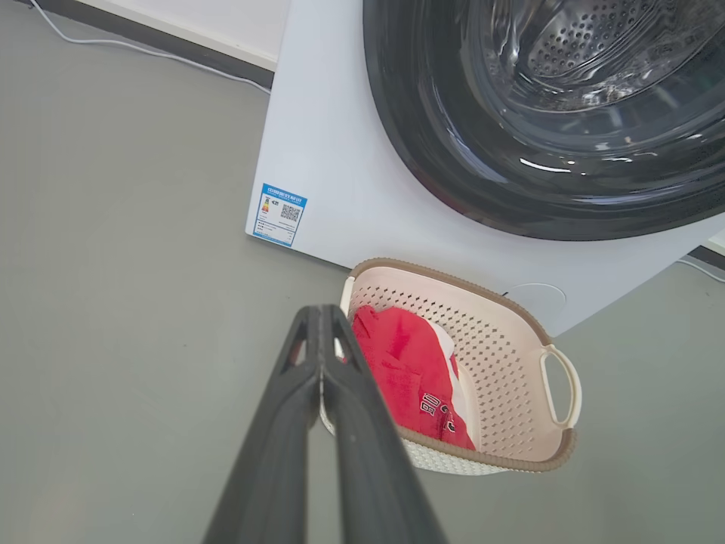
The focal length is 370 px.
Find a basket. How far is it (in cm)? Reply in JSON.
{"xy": [523, 440], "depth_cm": 52.4}
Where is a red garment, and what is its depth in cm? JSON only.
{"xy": [396, 335], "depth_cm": 61.6}
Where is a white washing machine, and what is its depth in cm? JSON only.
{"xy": [603, 95], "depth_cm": 45.0}
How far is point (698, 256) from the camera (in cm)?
126.0
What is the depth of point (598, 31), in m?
0.408
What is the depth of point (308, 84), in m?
0.463
